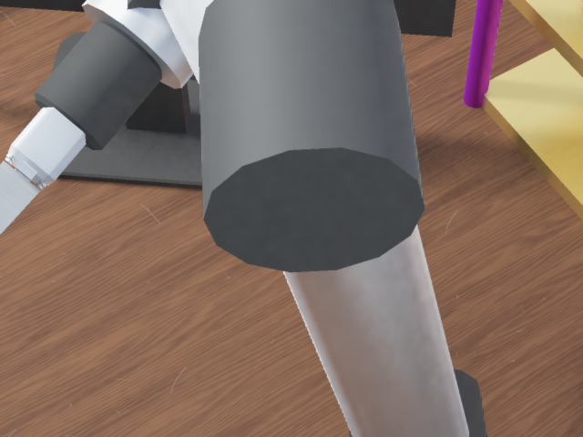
Which is closer to the camera if you compare point <362, 216> and point <174, 248>?
A. point <174, 248> B. point <362, 216>
=> B
How far away does point <227, 304> sit from the point where this was shot?
A. 116.2cm B. 739.2cm C. 399.0cm D. 215.3cm
=> A
Point <23, 0> is how far from the camera?
A. 116.4cm B. 234.1cm
=> A
Using depth, how far is point <174, 248> from point <200, 184>?
A. 6.6cm B. 3.0cm
=> A
Roughly how far is point <227, 304> from point <2, 149> in the actual scene?
A. 26.7cm B. 42.6cm
=> A
